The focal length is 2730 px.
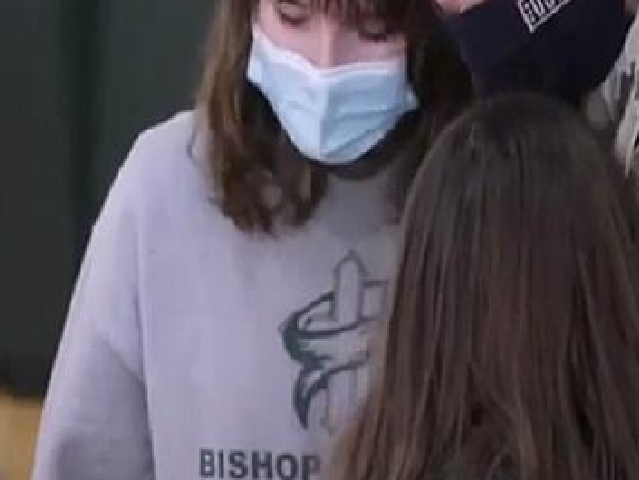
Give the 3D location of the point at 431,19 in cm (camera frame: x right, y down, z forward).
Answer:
(8, -17, 206)

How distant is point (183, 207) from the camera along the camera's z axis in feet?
7.12

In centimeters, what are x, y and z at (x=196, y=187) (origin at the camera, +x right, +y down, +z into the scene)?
(-10, -4, 217)

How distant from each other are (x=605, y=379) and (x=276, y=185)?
0.54m

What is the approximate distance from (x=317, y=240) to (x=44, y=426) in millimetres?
263

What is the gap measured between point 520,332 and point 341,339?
0.45 metres

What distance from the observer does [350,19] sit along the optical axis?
6.72ft

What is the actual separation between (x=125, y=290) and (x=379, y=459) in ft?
1.57

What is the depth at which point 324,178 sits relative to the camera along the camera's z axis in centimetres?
215

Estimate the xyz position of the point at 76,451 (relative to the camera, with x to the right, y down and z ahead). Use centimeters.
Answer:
(-19, 17, 216)

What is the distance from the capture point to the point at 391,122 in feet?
6.88

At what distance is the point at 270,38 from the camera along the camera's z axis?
2.08m

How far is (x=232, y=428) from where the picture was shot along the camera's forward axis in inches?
83.5

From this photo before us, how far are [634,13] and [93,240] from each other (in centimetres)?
63

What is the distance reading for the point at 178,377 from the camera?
2.14m

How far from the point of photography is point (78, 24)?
30.6 feet

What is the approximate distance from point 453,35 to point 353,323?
13.1 inches

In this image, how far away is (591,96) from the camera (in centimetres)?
184
